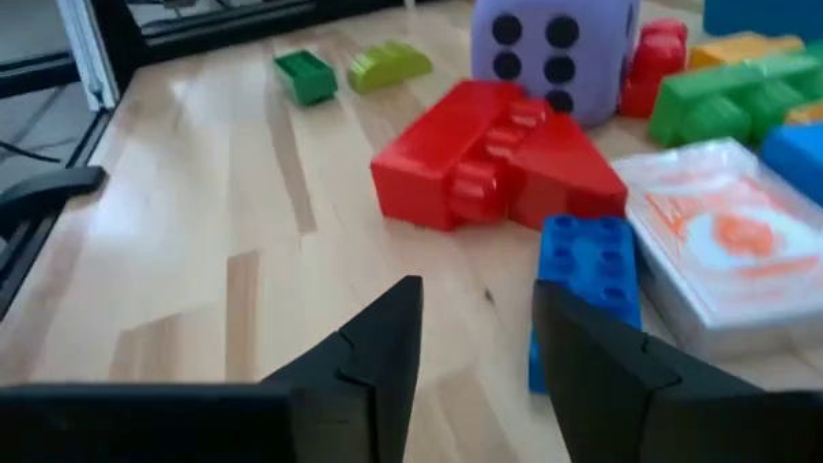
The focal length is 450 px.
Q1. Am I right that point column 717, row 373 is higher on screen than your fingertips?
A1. nope

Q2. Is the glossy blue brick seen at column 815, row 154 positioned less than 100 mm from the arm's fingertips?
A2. nope

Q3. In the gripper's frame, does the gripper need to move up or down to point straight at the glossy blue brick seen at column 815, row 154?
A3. up

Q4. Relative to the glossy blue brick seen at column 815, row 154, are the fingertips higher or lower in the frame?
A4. lower

